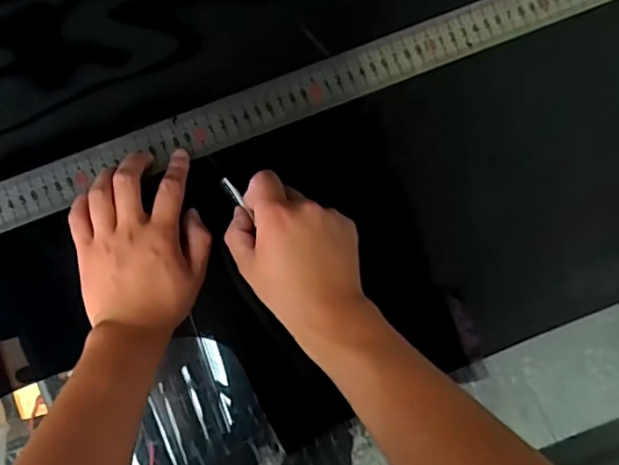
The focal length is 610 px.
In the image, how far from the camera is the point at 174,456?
40.95 inches

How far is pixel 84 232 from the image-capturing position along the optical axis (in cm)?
42.5

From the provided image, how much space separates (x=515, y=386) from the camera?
4.747 feet

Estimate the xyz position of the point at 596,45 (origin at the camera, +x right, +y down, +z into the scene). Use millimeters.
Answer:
(434, -291, 1109)

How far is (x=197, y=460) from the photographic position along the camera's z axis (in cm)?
102.0

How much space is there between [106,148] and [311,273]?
191 millimetres

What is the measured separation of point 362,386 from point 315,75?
0.254 metres

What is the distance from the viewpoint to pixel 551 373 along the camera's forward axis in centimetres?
145.3

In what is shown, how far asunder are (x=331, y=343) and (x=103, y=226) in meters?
0.182

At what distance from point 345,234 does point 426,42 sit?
196mm

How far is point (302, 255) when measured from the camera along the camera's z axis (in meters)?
0.416

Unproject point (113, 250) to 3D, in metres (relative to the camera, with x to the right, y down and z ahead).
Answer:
(-0.144, 0.013, 0.424)

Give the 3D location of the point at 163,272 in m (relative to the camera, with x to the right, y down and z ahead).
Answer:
(-0.107, 0.029, 0.425)

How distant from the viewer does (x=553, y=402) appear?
56.42 inches

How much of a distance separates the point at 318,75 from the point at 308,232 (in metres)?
0.156

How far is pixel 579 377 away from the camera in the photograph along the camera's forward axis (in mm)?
1445

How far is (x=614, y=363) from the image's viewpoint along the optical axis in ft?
4.726
